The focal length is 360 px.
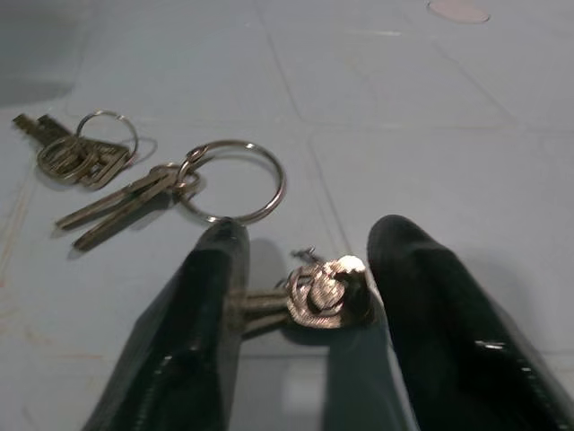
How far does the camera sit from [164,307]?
7.3 centimetres

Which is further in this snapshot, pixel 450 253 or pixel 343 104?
pixel 343 104

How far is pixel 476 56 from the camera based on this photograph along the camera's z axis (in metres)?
0.233

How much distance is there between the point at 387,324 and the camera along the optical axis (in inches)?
4.02

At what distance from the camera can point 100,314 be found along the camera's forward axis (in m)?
0.100

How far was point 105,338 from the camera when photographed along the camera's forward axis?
0.095 m

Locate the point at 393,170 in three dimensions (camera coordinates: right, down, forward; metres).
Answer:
(0.044, -0.017, 0.151)

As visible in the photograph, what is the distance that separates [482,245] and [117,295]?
12.0cm

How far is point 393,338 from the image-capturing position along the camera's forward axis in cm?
9.5

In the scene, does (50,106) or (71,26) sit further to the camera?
(71,26)

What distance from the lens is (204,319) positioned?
64mm

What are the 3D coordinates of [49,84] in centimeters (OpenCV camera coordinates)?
(-11.4, -6.1, 17.5)

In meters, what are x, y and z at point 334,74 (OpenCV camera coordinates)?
(0.026, -0.076, 0.203)

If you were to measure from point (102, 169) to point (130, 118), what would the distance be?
3.4 centimetres

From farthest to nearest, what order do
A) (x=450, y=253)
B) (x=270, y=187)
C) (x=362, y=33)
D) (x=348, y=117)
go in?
(x=362, y=33), (x=348, y=117), (x=270, y=187), (x=450, y=253)

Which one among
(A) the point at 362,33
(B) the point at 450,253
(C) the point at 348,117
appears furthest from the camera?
(A) the point at 362,33

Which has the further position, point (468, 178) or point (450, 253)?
point (468, 178)

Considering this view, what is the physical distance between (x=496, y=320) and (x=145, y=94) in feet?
0.559

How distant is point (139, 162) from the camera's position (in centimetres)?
14.3

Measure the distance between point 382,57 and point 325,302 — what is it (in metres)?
0.177

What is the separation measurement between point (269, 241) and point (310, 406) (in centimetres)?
5.1

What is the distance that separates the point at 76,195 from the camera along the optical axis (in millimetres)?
131

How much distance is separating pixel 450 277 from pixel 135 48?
210mm
